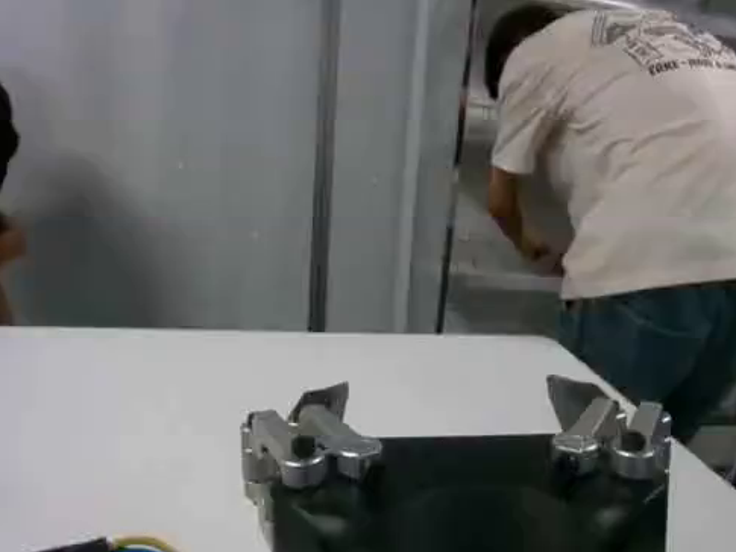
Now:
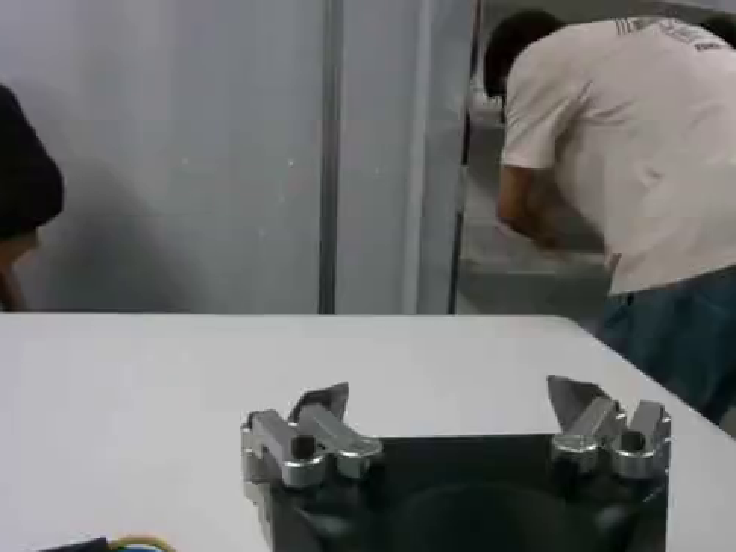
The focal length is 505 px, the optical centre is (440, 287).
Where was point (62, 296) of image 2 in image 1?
[49, 300]
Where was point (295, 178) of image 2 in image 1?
[287, 186]
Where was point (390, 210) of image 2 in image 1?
[383, 220]
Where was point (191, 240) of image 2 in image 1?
[182, 246]
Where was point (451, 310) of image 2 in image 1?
[439, 326]
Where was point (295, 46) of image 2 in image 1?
[290, 55]
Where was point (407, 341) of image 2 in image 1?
[395, 360]
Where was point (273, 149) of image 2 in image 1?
[267, 157]
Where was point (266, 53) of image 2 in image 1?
[261, 62]
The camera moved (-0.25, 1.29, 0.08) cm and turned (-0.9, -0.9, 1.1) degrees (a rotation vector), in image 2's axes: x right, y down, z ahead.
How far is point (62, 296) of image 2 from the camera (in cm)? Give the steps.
In image 1: (49, 300)
Lens distortion: small
Corrected for the turn = (49, 300) rotated by (0.9, 0.9, -1.1) degrees = (62, 299)
Disparity in y = 299 - 296 = 3 px, too small to triangulate
Estimated depth ≈ 168.7 cm
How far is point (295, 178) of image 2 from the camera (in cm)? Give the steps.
In image 1: (287, 186)
Lens distortion: small
Corrected for the turn = (287, 186) rotated by (0.9, 0.9, -1.1) degrees = (293, 181)
Disparity in y = 181 - 178 = 3 px, too small to triangulate
Estimated depth ≈ 174.7 cm
